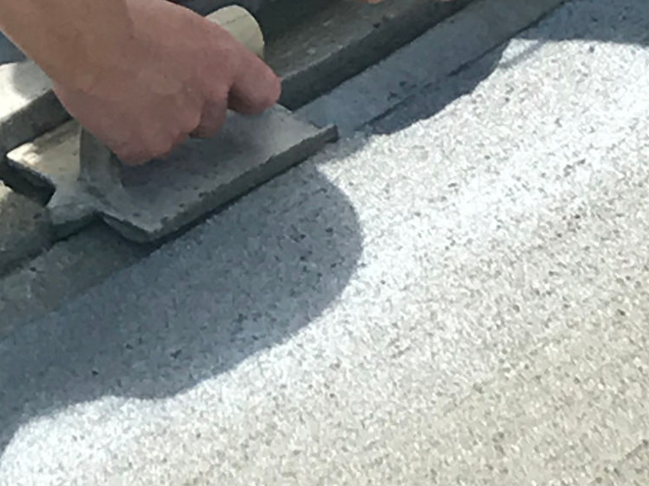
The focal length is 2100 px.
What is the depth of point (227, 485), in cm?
111.6
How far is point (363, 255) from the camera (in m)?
1.235
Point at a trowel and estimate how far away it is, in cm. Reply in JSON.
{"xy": [170, 177], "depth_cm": 129.1}
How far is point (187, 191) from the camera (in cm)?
127.7
